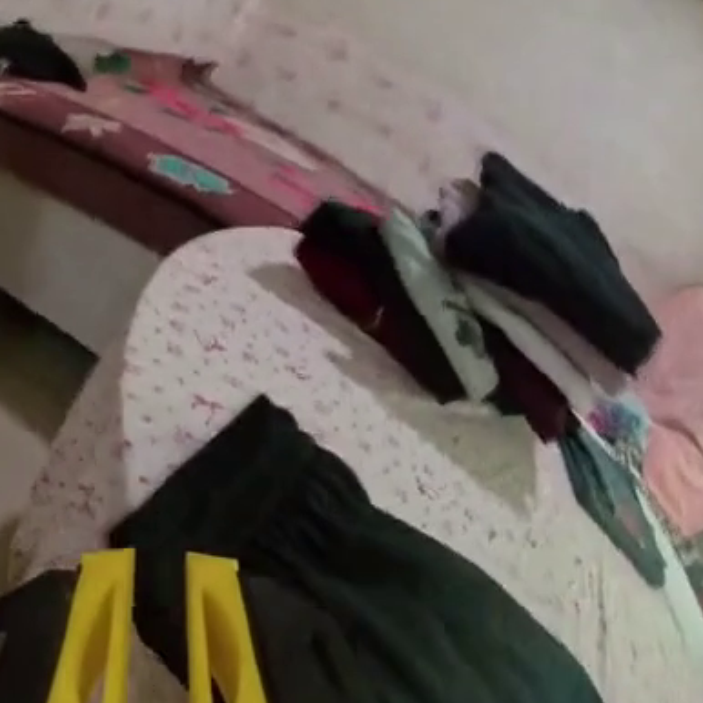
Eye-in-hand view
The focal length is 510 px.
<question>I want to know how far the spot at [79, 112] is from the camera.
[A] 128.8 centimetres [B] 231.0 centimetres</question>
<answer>A</answer>
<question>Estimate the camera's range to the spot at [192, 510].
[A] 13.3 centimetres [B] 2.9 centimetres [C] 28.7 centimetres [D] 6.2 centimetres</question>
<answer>C</answer>
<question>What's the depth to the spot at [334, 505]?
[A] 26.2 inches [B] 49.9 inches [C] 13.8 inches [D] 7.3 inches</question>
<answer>C</answer>
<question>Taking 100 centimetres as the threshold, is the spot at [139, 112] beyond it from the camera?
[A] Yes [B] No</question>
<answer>A</answer>
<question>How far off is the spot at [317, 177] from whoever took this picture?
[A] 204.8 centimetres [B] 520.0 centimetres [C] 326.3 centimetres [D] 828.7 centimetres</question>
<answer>A</answer>
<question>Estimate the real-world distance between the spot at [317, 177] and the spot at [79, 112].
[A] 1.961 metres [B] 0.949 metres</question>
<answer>B</answer>
